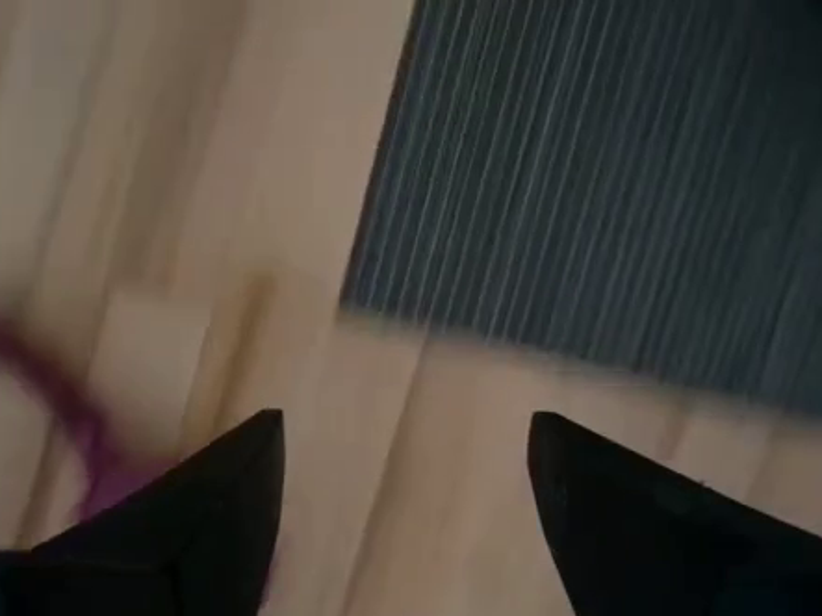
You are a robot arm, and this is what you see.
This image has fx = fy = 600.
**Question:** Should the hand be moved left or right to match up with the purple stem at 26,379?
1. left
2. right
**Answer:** 1

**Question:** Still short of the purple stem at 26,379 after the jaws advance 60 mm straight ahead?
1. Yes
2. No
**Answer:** 1

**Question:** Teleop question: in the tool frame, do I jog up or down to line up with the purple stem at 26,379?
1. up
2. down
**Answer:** 2

